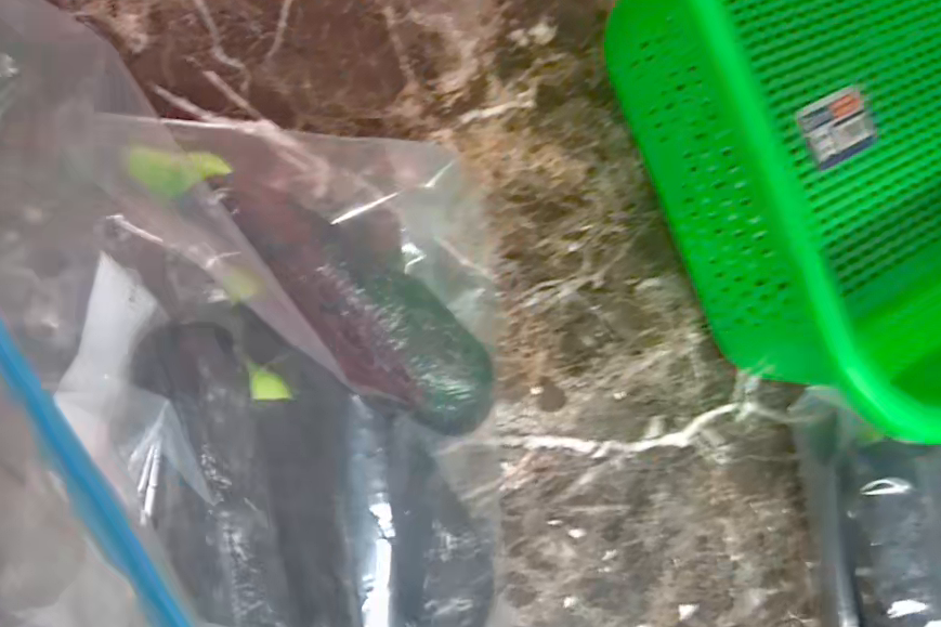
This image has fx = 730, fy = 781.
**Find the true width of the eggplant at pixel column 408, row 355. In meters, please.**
0.044 meters wide.

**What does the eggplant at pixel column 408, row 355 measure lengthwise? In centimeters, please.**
Best guess, 14.3 centimeters.

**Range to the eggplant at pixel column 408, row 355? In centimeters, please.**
About 32.4 centimeters from the camera.

